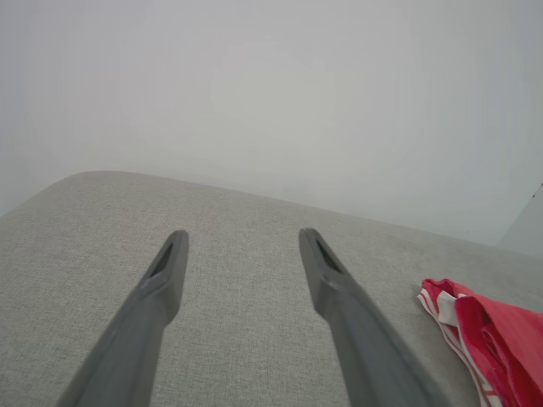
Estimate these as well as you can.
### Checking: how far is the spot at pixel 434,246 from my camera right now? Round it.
Roughly 0.42 m

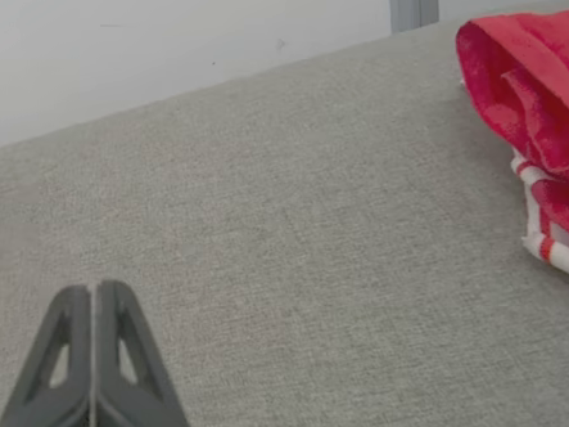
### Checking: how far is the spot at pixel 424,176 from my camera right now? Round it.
Roughly 0.31 m

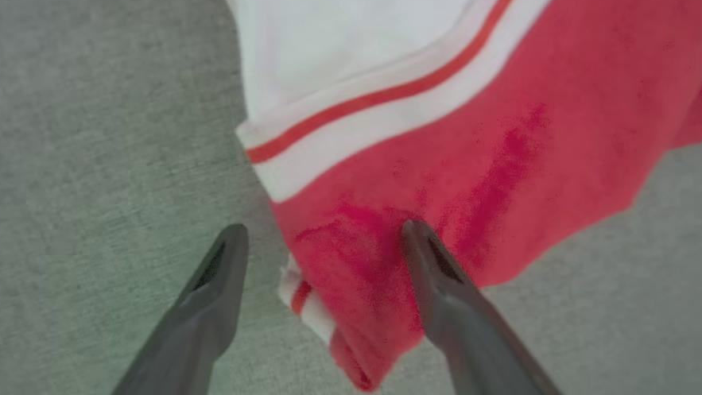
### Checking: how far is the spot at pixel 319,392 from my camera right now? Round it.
Roughly 0.13 m

